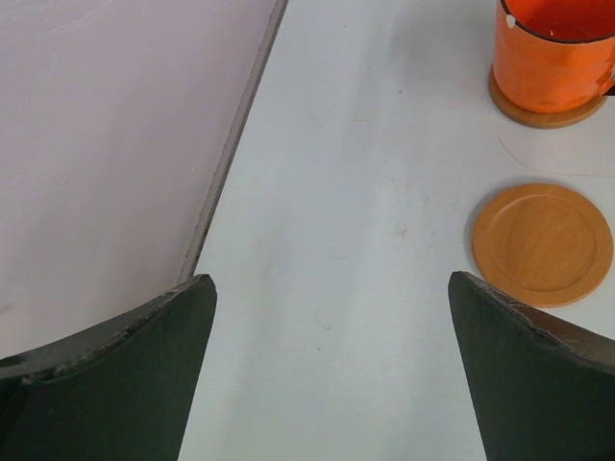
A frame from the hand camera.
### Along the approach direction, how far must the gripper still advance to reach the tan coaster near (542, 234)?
102 millimetres

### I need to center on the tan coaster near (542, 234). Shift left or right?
Right

